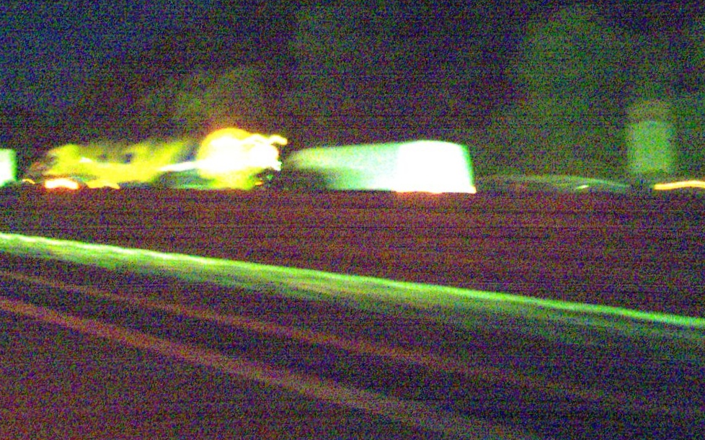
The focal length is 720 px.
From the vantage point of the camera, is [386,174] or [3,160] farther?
[3,160]

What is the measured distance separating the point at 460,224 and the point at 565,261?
0.91 meters

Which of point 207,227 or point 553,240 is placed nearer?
point 553,240

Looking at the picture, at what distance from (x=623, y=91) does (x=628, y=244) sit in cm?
2800

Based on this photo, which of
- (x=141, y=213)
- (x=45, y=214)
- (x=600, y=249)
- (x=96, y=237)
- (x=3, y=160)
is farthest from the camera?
(x=3, y=160)

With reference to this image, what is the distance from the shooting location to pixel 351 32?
70349 mm

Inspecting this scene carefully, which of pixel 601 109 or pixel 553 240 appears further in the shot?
pixel 601 109

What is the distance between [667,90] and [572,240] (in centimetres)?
2810

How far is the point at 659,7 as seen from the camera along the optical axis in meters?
60.3

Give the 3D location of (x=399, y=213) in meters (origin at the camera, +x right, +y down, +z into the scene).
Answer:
(0.41, -0.06, 6.15)

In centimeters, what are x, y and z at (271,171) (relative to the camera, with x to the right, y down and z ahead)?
(-154, -91, 1383)

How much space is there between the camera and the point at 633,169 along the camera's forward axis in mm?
30294

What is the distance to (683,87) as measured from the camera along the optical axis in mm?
31064

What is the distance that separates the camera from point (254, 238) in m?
7.51

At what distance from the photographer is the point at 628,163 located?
30331 mm

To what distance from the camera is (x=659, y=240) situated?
4.75m

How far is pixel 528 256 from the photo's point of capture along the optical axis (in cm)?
532

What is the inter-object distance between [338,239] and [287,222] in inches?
30.2

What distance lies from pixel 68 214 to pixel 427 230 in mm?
6373

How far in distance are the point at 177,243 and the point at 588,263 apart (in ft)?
17.0

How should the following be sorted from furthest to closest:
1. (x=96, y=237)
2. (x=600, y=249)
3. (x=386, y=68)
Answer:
(x=386, y=68) > (x=96, y=237) > (x=600, y=249)

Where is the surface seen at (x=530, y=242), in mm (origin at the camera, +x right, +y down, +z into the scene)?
(1338, 159, 5344)

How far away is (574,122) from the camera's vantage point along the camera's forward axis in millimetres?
32152
